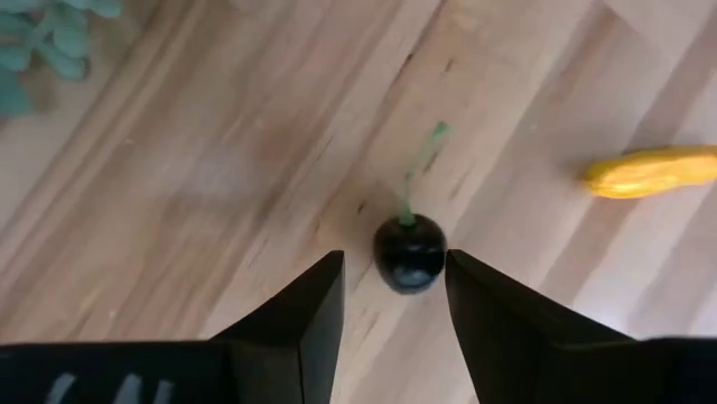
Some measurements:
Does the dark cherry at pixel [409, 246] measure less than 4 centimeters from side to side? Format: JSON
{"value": true}
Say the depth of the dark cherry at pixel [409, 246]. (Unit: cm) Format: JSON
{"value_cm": 10.8}
